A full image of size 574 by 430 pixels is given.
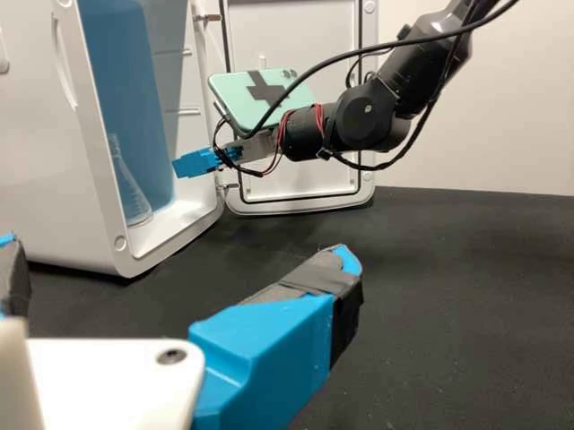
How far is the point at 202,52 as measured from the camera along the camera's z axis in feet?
1.837

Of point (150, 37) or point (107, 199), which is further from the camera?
point (150, 37)

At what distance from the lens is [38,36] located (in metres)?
0.344

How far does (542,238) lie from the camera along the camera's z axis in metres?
0.497

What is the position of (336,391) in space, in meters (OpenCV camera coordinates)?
(0.036, 0.122, 0.282)

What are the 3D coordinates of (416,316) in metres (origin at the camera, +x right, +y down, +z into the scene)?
(0.117, 0.089, 0.359)

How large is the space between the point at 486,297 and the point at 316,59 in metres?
0.396

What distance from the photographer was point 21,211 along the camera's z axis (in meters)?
0.438

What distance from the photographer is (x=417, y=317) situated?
35.8cm

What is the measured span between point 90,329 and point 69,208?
0.122 metres

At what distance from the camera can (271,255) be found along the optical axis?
1.627ft

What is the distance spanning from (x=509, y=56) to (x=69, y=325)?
0.723 m

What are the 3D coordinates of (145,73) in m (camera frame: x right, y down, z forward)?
(-0.194, -0.200, 0.563)

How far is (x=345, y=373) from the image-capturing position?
11.74 inches

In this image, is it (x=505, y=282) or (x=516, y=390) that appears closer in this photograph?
(x=516, y=390)

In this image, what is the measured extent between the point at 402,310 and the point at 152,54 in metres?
0.476

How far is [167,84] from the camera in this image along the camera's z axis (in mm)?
578

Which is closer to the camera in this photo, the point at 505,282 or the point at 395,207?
the point at 505,282

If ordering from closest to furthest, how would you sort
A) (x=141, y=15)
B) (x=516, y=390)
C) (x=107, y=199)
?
(x=516, y=390) < (x=107, y=199) < (x=141, y=15)

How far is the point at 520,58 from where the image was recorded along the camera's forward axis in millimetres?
651

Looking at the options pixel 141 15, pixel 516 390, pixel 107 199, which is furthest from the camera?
pixel 141 15

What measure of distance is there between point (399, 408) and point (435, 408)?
0.90 inches

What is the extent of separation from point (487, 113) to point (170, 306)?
0.608 metres
